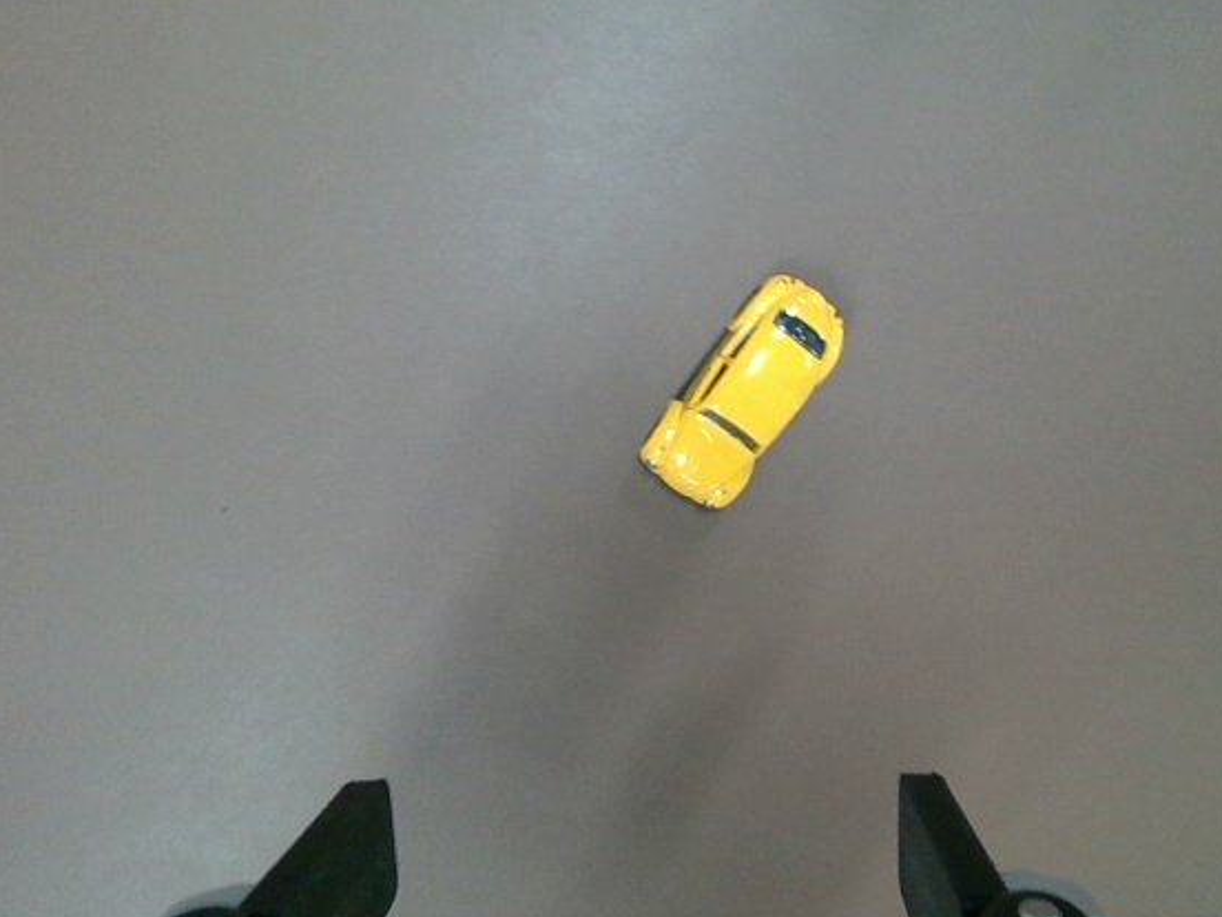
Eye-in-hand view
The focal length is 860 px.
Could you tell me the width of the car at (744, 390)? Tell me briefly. My estimate is 1.7 inches.
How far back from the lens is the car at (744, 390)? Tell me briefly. That's 14.3 inches.
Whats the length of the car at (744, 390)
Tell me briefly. 4.2 inches end to end.
